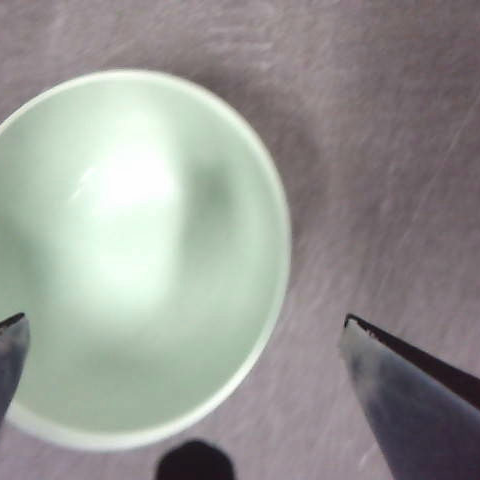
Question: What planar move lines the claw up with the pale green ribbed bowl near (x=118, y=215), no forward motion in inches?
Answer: Pointing the fingers straight at the pale green ribbed bowl calls for a shift of 1.4 inches to the left and 0.0 inches up.

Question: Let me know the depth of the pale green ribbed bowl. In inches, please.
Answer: The pale green ribbed bowl appears at a camera distance of 9.0 inches.

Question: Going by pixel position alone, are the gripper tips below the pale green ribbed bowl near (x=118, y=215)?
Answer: Yes.

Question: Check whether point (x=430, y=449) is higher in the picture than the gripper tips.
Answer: No.

